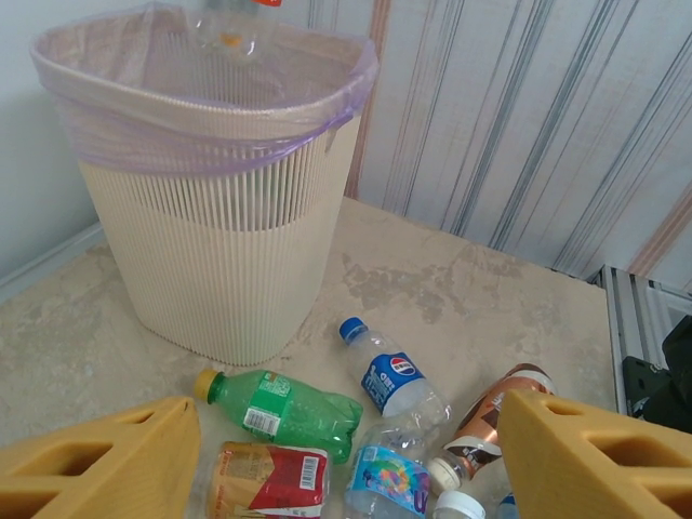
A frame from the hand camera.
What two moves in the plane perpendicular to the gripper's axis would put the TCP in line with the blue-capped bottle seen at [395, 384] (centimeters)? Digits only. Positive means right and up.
(5.0, -22.5)
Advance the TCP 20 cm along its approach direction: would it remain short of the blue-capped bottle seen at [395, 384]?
Yes
